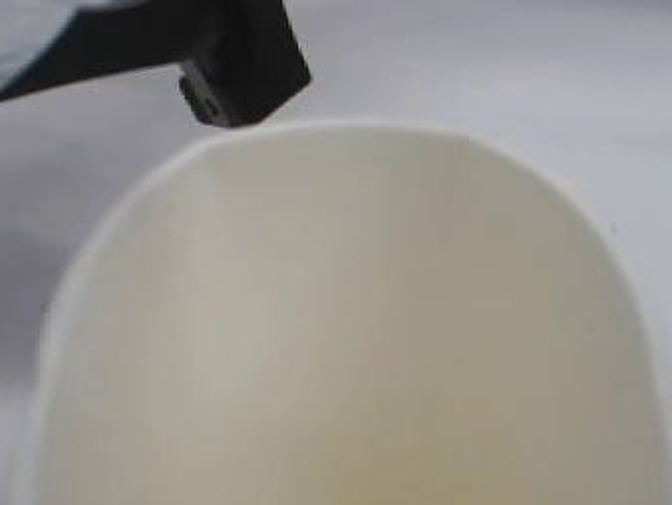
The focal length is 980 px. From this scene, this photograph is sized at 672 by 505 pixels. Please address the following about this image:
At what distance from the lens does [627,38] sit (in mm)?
347

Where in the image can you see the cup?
(352, 468)

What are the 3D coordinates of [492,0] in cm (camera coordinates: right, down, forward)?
(5.9, -9.5, 37.0)

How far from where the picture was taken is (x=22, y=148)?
29.4 cm

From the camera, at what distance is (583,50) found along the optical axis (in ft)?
1.117

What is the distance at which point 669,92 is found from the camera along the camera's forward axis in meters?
0.319

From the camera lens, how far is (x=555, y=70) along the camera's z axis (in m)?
0.330

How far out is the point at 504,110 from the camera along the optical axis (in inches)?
12.23

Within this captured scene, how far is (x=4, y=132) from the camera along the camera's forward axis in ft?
0.985

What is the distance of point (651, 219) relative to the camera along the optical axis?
10.56 inches
